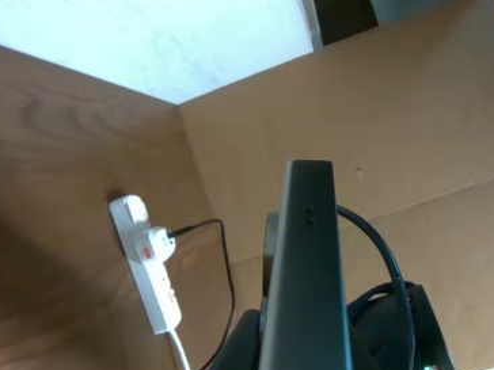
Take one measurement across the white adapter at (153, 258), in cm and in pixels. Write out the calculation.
Physical size ≈ 20.3 cm
Edges: (130, 196), (178, 322)
Apparent size = √((178 - 130)² + (322 - 196)²) = 135 px
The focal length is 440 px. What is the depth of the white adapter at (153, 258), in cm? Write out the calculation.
Depth = focal length · physical size / apparent size = 440 · 20.3 / 135 = 66.2 cm
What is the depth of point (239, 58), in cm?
89.3
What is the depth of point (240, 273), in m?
1.055
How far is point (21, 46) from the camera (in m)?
0.540
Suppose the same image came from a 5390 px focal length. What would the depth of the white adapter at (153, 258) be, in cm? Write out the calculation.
Depth = focal length · physical size / apparent size = 5390 · 20.3 / 135 = 810.5 cm
